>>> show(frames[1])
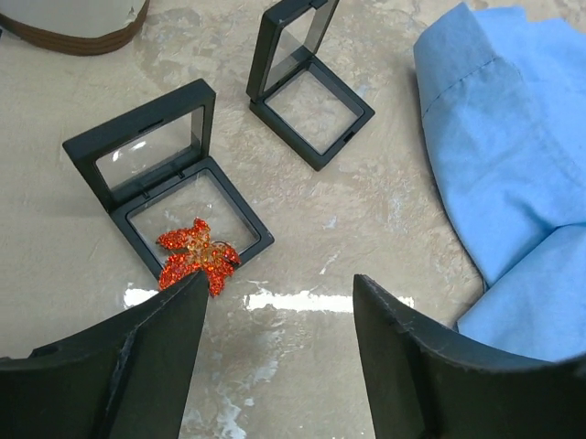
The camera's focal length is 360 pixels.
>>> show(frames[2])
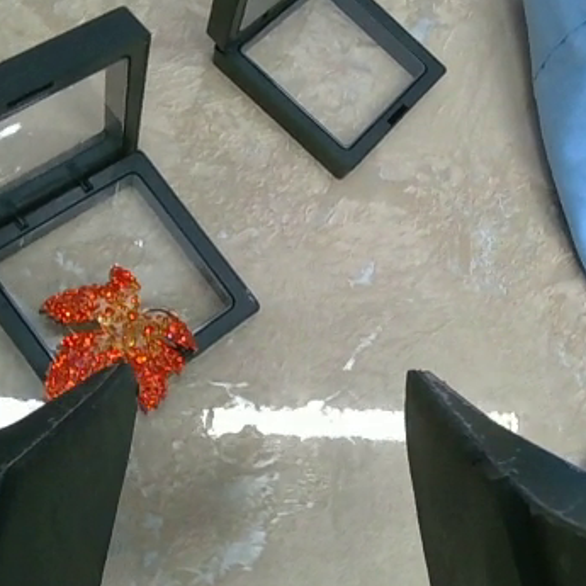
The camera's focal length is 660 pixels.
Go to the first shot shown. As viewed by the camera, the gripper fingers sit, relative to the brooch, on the right.
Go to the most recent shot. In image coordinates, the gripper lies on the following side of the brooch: right.
